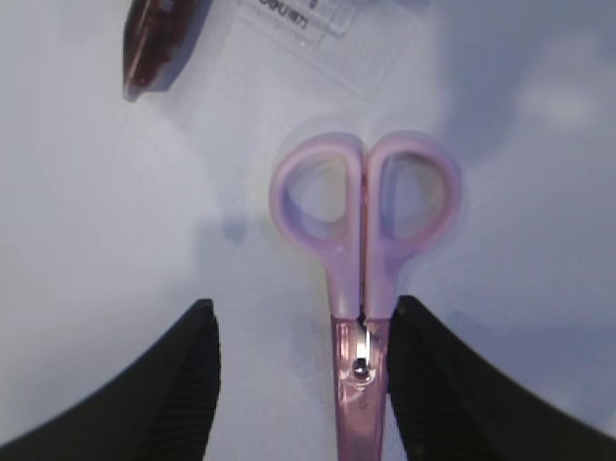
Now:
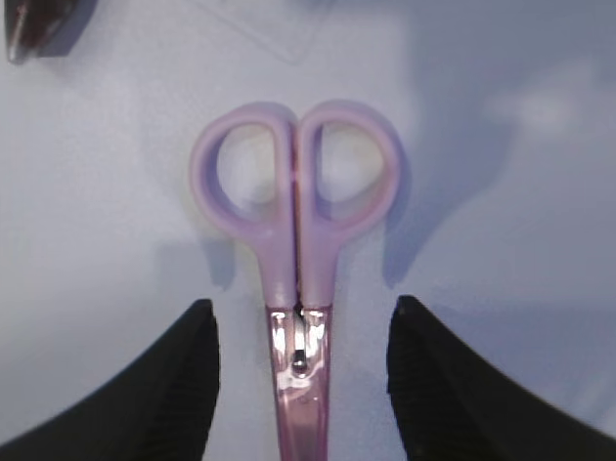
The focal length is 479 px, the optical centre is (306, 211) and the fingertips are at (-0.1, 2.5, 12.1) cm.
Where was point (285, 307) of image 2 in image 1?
[349, 318]
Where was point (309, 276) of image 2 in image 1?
[372, 290]
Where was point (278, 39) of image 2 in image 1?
[353, 77]
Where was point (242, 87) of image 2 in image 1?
[319, 120]
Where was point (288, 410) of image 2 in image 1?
[348, 413]
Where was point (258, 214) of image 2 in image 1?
[330, 233]
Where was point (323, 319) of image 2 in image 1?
[382, 330]
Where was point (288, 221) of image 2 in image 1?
[357, 240]
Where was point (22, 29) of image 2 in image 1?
[134, 72]
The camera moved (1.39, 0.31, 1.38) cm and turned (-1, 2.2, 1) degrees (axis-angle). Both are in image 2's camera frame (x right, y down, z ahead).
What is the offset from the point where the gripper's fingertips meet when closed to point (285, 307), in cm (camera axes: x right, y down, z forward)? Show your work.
In image 1: (349, 318)
Lens distortion: small
With the camera's turn undone = (349, 318) rotated by (1, -2.2, -1) degrees = (332, 308)
Shift in x = 332 - 285 = 47 px
Pixels from centre = 332 - 306 = 26 px
Depth = (focal length * move right - pixels from centre * move ahead) / shift = (479 * 1.39 - 26 * 1.38) / 47 = (665.81 - 35.88) / 47 = 629.93 / 47 = 13.4 cm
Right of the camera = (x - centre x) * depth / focal length = (285 - 306) * 13.4 / 479 = -0.6 cm
Down from the camera = (y - centre y) * depth / focal length = (307 - 211) * 13.4 / 479 = 2.7 cm
Offset = (right, down, depth) - fingertips = (-0.6, 2.7, 13.4) - (-0.1, 2.5, 12.1) = (-0.5, 0.2, 1.3) cm
If I closed now, would that point be between the fingertips? maybe
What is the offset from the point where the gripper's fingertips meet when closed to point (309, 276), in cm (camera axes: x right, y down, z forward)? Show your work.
In image 1: (372, 290)
Lens distortion: small
With the camera's turn undone = (372, 290) rotated by (1, -2.2, -1) degrees = (354, 280)
Shift in x = 354 - 309 = 45 px
Pixels from centre = 354 - 306 = 48 px
Depth = (focal length * move right - pixels from centre * move ahead) / shift = (479 * 1.39 - 48 * 1.38) / 45 = (665.81 - 66.24) / 45 = 599.57 / 45 = 13.3 cm
Right of the camera = (x - centre x) * depth / focal length = (309 - 306) * 13.3 / 479 = 0.1 cm
Down from the camera = (y - centre y) * depth / focal length = (276 - 211) * 13.3 / 479 = 1.8 cm
Offset = (right, down, depth) - fingertips = (0.1, 1.8, 13.3) - (-0.1, 2.5, 12.1) = (0.2, -0.7, 1.2) cm
If I closed now, would that point be between the fingertips? maybe
